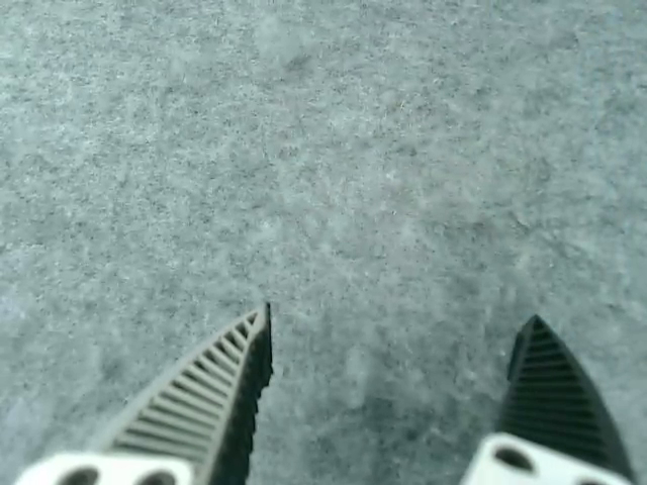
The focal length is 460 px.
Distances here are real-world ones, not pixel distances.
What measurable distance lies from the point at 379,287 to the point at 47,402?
114 millimetres

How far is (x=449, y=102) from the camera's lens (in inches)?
7.42

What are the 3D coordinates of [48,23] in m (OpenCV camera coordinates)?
(-0.114, -0.092, 0.195)

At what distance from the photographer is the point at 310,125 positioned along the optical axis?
0.180m

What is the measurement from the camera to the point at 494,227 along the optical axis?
17.0cm

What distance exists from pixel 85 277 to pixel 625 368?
185 millimetres

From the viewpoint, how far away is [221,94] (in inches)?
7.20

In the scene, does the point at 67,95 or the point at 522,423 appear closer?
the point at 522,423

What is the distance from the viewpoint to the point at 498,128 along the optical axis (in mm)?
185

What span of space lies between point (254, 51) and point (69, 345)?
0.132 metres

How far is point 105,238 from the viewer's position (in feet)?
0.534

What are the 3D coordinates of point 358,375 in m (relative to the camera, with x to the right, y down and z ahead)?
(0.014, 0.043, 0.149)

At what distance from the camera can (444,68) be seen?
0.196 m

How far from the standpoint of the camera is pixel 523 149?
18.3cm

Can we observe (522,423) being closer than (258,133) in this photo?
Yes

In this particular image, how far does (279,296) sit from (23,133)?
11.8 cm

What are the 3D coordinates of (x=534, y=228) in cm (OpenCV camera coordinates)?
(8.1, -0.5, 17.0)

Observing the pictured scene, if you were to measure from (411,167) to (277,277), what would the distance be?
0.067 meters

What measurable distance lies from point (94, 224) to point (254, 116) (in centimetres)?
7.1

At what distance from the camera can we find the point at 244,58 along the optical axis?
0.189m
